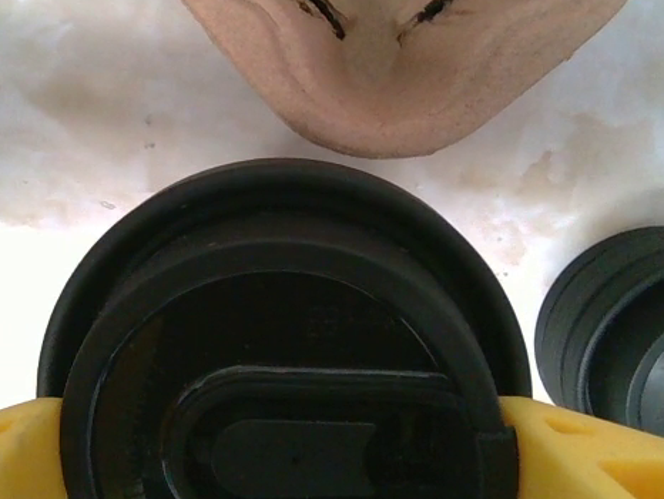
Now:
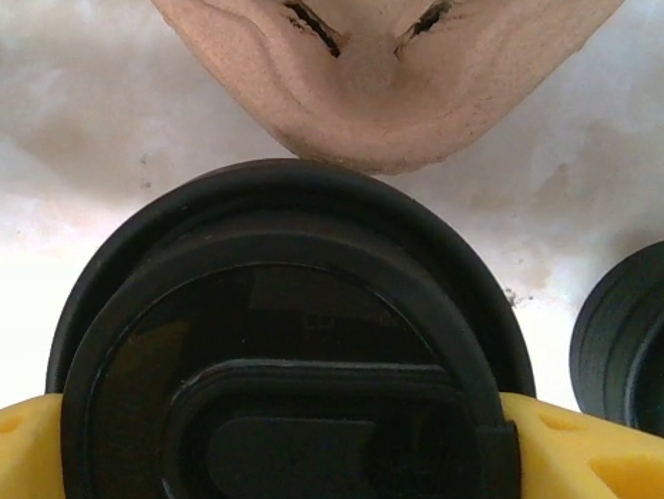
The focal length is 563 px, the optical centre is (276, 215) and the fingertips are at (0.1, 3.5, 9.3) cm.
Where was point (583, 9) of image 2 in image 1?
[576, 21]
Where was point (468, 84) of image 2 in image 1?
[462, 85]
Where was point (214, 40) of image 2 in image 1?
[227, 26]
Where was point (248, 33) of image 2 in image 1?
[260, 21]
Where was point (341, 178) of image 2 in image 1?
[343, 179]
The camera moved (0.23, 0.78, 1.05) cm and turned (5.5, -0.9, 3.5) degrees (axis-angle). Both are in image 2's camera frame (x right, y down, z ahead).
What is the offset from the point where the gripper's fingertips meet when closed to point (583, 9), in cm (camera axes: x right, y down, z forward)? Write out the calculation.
In image 1: (576, 21)
Lens distortion: small
With the camera's turn undone = (576, 21) rotated by (-5.5, 0.9, -3.5) degrees = (568, 61)
Shift in y = 61 - 9 = 52 px
Pixels from centre = 61 - 215 = -154 px
Depth = (focal length * move down - pixels from centre * move ahead) / shift = (563 * 0.78 - (-154) * 1.05) / 52 = (439.14 - (-161.7)) / 52 = 600.84 / 52 = 11.6 cm
Right of the camera = (x - centre x) * depth / focal length = (583 - 276) * 11.6 / 563 = 6.3 cm
Down from the camera = (y - centre y) * depth / focal length = (9 - 215) * 11.6 / 563 = -4.2 cm
From the fingertips = (right, down, depth) - fingertips = (6.3, -4.2, 11.6) - (0.1, 3.5, 9.3) = (6.2, -7.7, 2.3) cm
If I closed now, would that point be between the fingertips? no
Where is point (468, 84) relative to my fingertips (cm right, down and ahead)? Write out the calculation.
In image 1: (462, 85)
Lens distortion: small
With the camera's turn undone = (462, 85) rotated by (-5.5, 0.9, -3.5) degrees = (462, 129)
Shift in y = 129 - 84 = 45 px
Pixels from centre = 129 - 215 = -86 px
Depth = (focal length * move down - pixels from centre * move ahead) / shift = (563 * 0.78 - (-86) * 1.05) / 45 = (439.14 - (-90.3)) / 45 = 529.44 / 45 = 11.8 cm
Right of the camera = (x - centre x) * depth / focal length = (468 - 276) * 11.8 / 563 = 4.0 cm
Down from the camera = (y - centre y) * depth / focal length = (84 - 215) * 11.8 / 563 = -2.7 cm
From the fingertips = (right, down, depth) - fingertips = (4.0, -2.7, 11.8) - (0.1, 3.5, 9.3) = (3.9, -6.2, 2.5) cm
If I closed now, would that point be between the fingertips? no
